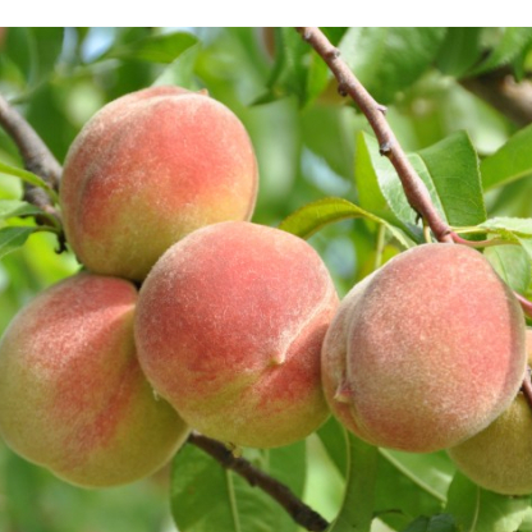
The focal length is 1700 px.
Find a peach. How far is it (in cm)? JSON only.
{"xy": [238, 333], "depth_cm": 51.9}
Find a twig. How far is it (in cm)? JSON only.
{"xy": [449, 234], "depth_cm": 53.0}
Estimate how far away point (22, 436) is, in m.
0.573
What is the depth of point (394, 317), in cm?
49.2
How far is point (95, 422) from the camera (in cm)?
56.8
